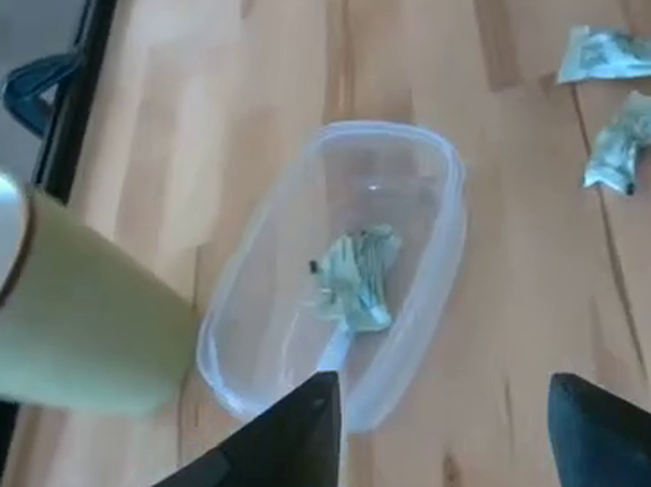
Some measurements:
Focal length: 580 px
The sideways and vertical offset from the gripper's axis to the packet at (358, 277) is 3 cm to the left and 3 cm down.
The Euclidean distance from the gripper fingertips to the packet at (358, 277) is 17 cm.
